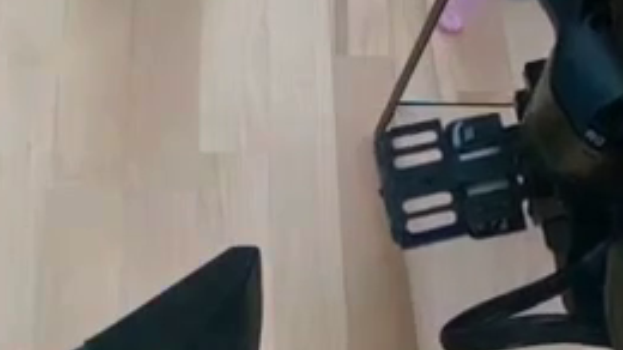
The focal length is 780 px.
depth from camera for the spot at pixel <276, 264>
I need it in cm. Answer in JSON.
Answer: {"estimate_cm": 50.4}
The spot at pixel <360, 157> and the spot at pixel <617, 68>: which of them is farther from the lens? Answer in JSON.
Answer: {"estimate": "spot at pixel <360, 157>"}
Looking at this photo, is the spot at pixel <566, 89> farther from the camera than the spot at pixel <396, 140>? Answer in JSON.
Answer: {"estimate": false}
